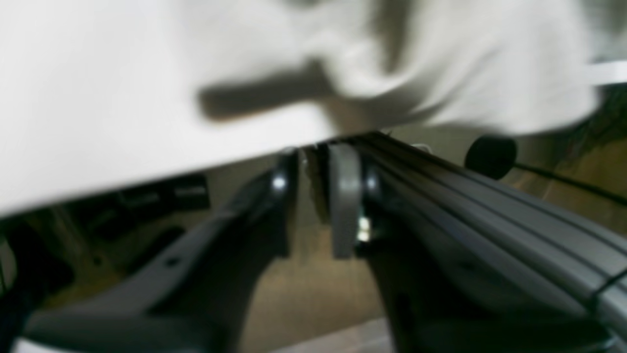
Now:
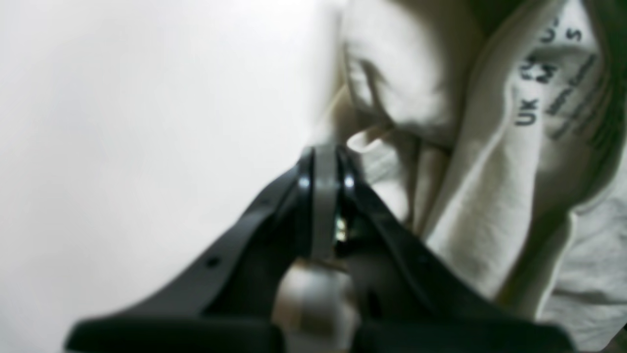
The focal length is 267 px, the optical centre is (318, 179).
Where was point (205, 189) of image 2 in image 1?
out of view
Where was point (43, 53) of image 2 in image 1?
out of view
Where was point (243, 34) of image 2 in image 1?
out of view
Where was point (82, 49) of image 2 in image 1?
out of view
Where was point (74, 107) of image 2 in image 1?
out of view
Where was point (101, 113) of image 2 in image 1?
out of view
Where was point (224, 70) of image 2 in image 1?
out of view
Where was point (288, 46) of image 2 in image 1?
out of view
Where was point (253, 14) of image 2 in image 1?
out of view
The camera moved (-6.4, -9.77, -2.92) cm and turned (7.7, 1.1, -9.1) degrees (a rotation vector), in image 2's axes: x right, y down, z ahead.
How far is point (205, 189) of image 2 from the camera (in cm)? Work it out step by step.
Match in image 1: out of view, so can't triangulate
Depth ≈ 11.0 cm
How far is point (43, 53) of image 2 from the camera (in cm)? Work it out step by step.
Match in image 1: out of view, so can't triangulate
Depth ≈ 8.9 cm
